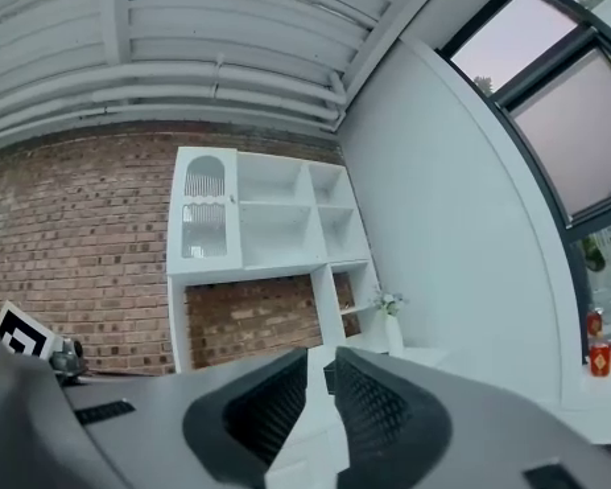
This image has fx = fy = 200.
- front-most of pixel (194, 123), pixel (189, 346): pixel (189, 346)
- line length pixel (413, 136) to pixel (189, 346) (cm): 176.6
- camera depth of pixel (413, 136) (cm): 108.9
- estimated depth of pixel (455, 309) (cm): 87.2
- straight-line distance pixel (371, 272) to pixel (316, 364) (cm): 56.9
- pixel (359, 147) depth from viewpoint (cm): 159.0
